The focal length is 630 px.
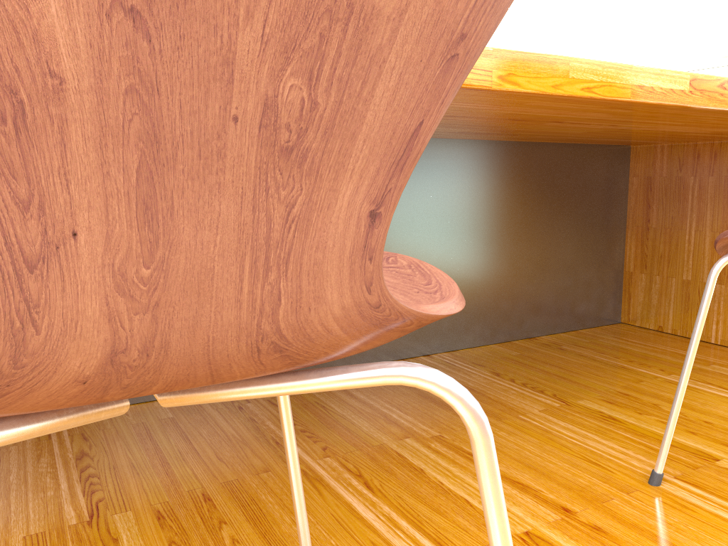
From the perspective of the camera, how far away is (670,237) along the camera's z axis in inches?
72.6

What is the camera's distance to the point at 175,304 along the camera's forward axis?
0.78 ft

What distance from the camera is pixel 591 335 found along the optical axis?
6.09 feet

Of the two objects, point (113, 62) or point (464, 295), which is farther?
point (464, 295)

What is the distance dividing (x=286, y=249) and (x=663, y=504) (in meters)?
0.85

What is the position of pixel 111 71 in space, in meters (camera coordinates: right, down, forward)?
(-0.08, -0.06, 0.20)

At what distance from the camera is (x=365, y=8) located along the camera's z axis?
240 mm

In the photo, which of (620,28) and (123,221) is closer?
(123,221)

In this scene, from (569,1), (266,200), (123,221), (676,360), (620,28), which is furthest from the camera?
(620,28)

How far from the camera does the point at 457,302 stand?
13.4 inches

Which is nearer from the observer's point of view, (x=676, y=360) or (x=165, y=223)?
(x=165, y=223)

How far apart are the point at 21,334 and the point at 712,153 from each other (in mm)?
1874

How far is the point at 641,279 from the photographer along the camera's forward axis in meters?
1.94

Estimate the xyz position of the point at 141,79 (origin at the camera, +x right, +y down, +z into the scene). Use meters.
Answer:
(-0.07, -0.06, 0.21)

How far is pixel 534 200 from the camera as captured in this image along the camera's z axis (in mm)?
1770

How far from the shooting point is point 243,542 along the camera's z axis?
0.80 metres

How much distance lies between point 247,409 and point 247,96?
1110 mm

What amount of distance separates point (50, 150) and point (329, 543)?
708 millimetres

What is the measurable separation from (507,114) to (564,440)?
57 cm

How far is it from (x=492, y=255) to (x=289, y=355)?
1491 mm

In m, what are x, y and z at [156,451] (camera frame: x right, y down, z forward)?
(-0.35, 0.30, 1.07)

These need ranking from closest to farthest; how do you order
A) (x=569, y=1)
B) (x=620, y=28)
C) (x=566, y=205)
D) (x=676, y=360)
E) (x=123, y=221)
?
1. (x=123, y=221)
2. (x=676, y=360)
3. (x=566, y=205)
4. (x=569, y=1)
5. (x=620, y=28)

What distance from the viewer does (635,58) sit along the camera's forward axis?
9936mm
